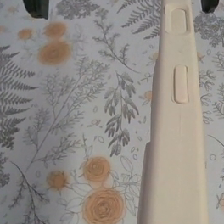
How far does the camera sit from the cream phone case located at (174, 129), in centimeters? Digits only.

8.5

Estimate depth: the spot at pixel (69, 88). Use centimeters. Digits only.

43.4

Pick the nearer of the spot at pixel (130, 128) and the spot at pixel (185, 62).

spot at pixel (185, 62)

